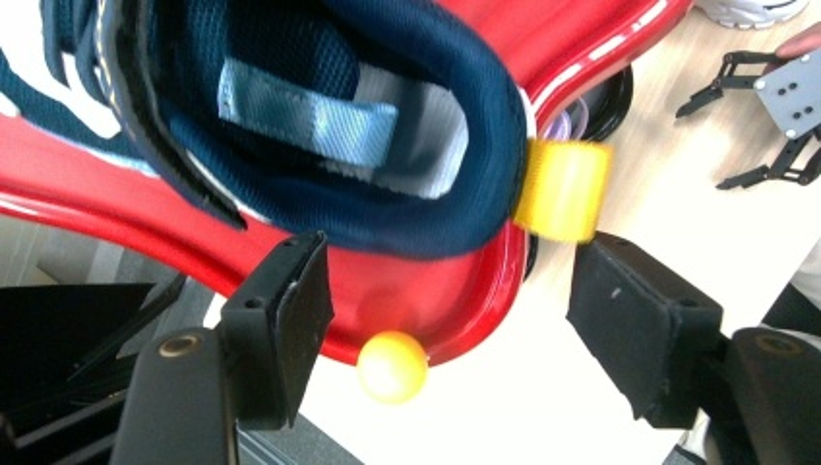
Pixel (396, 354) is 349 mm above the tabletop.
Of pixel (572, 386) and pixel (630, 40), pixel (630, 40) is higher.
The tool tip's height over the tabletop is 401 mm.
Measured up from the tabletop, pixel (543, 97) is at 316 mm.
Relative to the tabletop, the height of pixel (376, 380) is 354 mm.
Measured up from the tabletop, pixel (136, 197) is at 379 mm.
